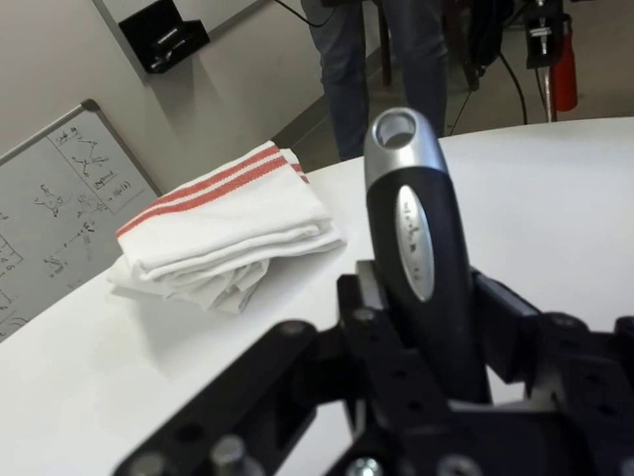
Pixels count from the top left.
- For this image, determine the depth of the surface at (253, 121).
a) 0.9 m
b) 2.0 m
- b
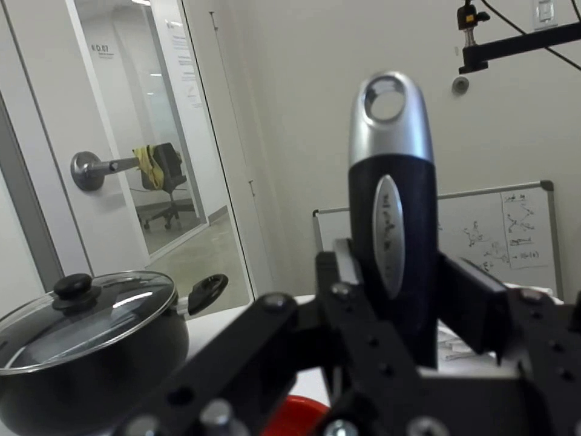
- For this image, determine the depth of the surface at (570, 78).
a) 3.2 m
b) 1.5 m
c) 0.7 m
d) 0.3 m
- b
